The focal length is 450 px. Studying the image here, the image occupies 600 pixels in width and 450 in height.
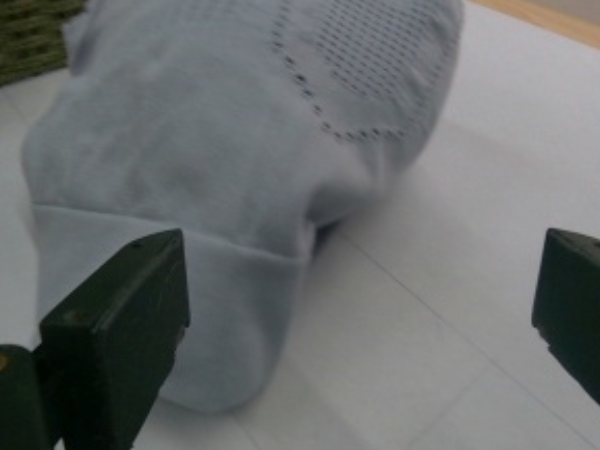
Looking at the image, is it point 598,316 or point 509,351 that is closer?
point 598,316

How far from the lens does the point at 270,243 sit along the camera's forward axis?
5.52 inches

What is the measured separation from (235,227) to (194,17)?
76 mm

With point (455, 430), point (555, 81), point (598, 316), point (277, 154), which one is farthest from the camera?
point (555, 81)

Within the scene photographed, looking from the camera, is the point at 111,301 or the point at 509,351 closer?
the point at 111,301

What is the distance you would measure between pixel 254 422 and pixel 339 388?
0.035 meters

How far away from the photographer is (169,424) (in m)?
0.170

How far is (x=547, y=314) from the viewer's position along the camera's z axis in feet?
0.257

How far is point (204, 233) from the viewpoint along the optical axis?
14.4 centimetres

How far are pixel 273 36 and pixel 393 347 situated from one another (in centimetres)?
13.0

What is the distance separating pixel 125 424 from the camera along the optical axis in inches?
2.89

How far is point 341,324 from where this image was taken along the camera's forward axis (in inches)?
7.75

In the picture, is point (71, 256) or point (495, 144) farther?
point (495, 144)

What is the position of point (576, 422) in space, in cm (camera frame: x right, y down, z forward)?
(10.5, 7.5, 16.6)

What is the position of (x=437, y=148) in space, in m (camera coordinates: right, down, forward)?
(0.085, -0.048, 0.277)

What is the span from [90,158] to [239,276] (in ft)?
0.265

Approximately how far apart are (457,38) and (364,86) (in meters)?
0.056

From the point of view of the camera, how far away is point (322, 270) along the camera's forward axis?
0.710 feet

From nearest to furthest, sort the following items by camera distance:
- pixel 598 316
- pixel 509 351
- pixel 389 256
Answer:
pixel 598 316, pixel 509 351, pixel 389 256

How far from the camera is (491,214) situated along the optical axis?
0.238 m

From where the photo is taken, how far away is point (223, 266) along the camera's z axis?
0.141 metres

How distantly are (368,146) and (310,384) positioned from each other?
96 millimetres

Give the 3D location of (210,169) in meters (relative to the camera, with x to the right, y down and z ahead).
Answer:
(-0.028, -0.018, 0.145)
